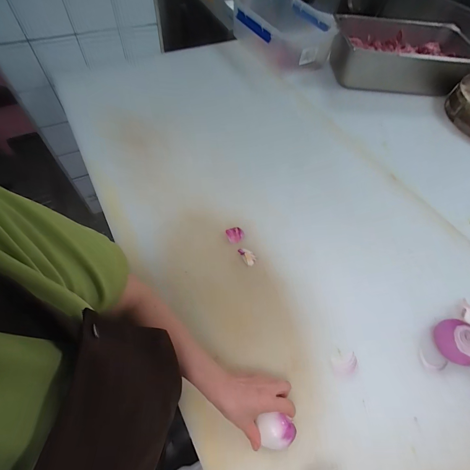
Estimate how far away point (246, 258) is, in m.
0.60
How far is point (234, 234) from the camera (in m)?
0.63
